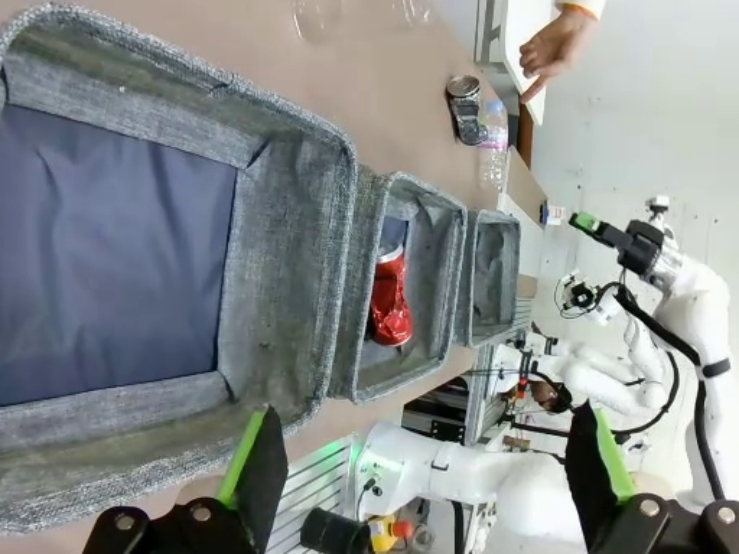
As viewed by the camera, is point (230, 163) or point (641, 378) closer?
point (230, 163)

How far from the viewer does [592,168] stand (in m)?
3.56

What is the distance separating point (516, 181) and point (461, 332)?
4.877ft

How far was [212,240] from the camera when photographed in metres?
0.38

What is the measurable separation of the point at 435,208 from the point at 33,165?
526 mm

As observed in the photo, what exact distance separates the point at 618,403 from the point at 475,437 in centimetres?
60.7

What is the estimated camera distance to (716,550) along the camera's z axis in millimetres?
75

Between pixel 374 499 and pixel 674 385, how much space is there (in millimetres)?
1441

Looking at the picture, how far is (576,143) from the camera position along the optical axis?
11.890 feet

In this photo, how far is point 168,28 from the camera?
309 millimetres

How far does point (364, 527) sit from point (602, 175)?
335.9 centimetres

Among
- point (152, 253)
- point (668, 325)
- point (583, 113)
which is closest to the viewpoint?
point (152, 253)

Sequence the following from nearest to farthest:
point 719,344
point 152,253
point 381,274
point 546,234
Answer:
point 152,253
point 381,274
point 719,344
point 546,234

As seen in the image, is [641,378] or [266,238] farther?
[641,378]

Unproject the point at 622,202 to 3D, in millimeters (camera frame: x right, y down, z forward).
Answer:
(1816, -542, 3436)

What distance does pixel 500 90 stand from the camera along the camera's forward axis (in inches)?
52.87

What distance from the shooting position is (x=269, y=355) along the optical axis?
419 mm

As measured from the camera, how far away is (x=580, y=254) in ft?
11.64

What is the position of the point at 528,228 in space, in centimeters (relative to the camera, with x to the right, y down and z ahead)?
(79.8, -24.4, 253.1)

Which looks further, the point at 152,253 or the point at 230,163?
the point at 230,163

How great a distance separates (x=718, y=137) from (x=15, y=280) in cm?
405.4

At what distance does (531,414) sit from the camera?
8.502 feet

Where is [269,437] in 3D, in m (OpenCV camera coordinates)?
(-0.027, 0.043, 0.133)
